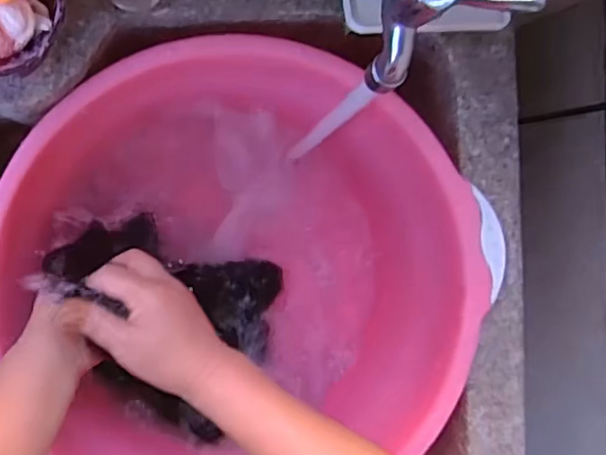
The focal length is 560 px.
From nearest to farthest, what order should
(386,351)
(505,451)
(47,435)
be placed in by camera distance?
(47,435), (505,451), (386,351)

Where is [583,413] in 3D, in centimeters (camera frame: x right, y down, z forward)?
(31.7, 21.4, 72.3)

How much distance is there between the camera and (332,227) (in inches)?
25.92

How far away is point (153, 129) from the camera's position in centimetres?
55.1

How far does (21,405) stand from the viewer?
1.226ft

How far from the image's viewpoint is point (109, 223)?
1.793 ft

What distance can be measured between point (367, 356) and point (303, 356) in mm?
68

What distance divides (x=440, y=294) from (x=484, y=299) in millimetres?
46

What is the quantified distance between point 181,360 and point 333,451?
0.126 m

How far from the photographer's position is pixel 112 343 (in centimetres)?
41.9

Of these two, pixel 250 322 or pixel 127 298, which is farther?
pixel 250 322

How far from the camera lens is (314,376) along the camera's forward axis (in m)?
0.633

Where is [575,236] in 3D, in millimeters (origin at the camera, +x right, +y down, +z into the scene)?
(311, 9, 721)

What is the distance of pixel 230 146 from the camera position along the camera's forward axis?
59.2 centimetres

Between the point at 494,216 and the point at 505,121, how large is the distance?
8.7 centimetres

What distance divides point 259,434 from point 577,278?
47.5 centimetres

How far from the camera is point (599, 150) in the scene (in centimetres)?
68.1

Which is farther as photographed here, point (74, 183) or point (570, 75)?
point (570, 75)

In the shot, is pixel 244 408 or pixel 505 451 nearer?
pixel 244 408

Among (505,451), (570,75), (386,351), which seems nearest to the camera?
(505,451)

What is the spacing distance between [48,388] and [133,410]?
0.635ft

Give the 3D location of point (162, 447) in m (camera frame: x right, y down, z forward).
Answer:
(-0.144, 0.220, 0.557)

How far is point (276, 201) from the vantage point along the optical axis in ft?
2.085
